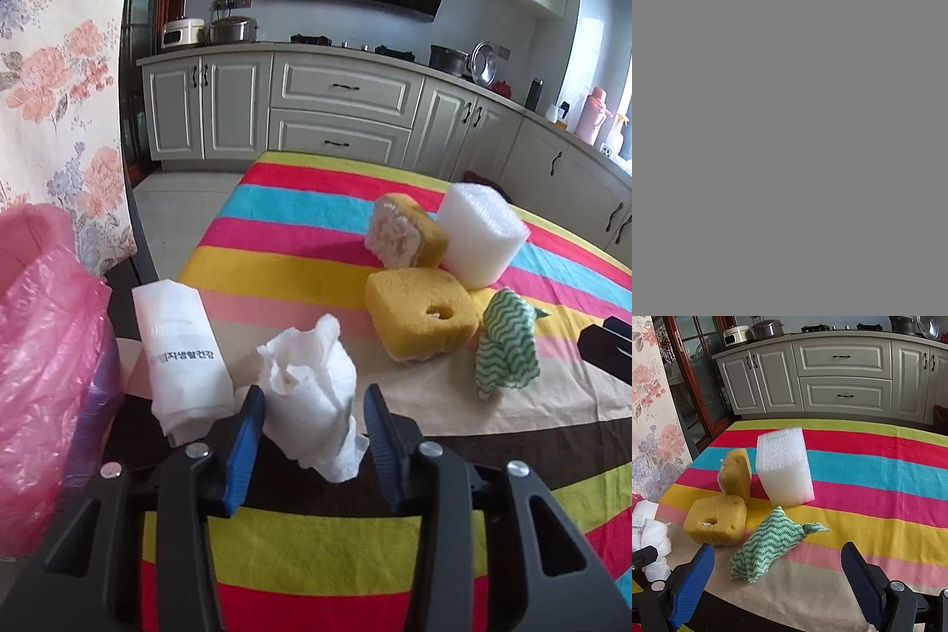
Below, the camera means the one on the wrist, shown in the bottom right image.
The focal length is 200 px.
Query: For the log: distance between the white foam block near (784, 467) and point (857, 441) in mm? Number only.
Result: 172
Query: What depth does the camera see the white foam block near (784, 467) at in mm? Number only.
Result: 188
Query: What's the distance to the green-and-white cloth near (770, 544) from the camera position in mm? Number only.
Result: 160
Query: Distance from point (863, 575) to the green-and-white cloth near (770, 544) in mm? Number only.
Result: 95
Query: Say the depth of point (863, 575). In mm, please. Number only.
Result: 81
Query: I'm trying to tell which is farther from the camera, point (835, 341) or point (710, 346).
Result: point (710, 346)
